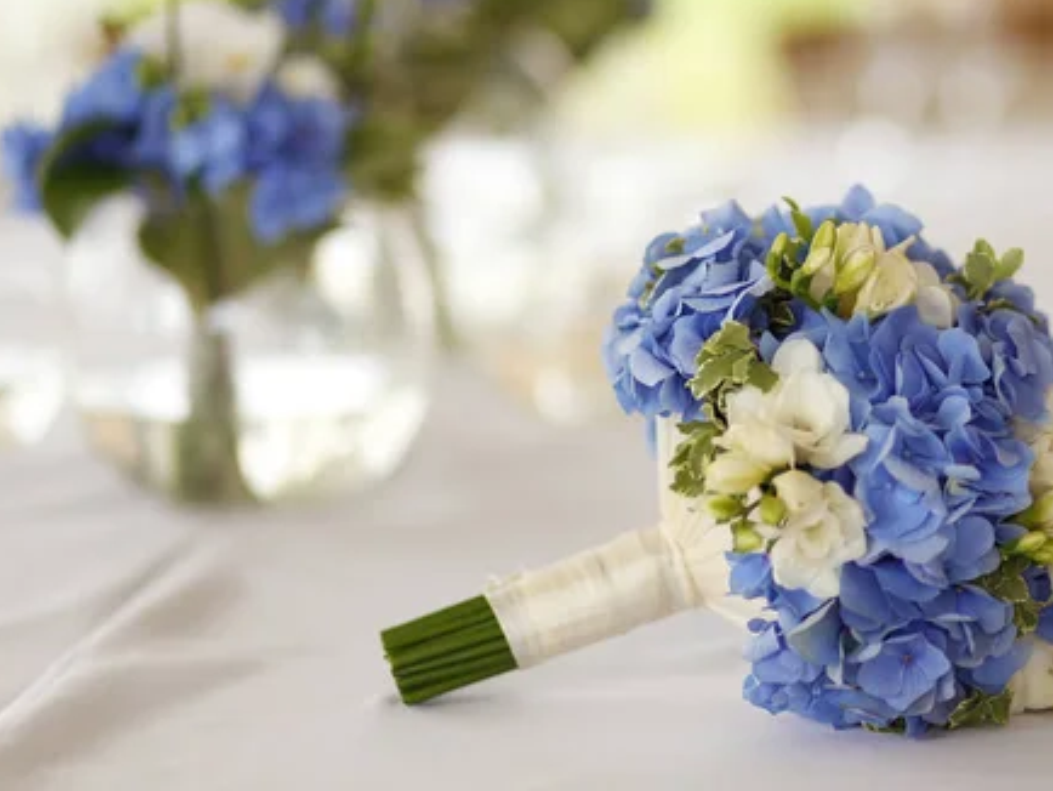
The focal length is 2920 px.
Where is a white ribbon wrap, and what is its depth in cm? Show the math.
Location: (622, 578)
Opposite edges: (505, 634), (729, 530)
Apparent size = √((729 − 505)² + (634 − 530)²) = 247 px
Physical size ≈ 9.5 cm
Distance = focal length × physical size ÷ apparent size = 2920 × 9.5 ÷ 247 = 112.3 cm
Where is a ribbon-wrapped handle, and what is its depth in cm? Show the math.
Location: (542, 615)
Opposite edges: (394, 668), (685, 564)
Apparent size = √((685 − 394)² + (668 − 564)²) = 309 px
Physical size ≈ 11.9 cm
Distance = focal length × physical size ÷ apparent size = 2920 × 11.9 ÷ 309 = 112.5 cm
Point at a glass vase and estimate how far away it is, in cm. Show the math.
Location: (255, 365)
Opposite edges: (76, 370), (435, 355)
Apparent size = √((435 − 76)² + (370 − 355)²) = 359 px
Physical size ≈ 17.4 cm
Distance = focal length × physical size ÷ apparent size = 2920 × 17.4 ÷ 359 = 141.5 cm
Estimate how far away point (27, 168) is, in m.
1.38
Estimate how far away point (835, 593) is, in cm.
101.9
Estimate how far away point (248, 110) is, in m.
1.38
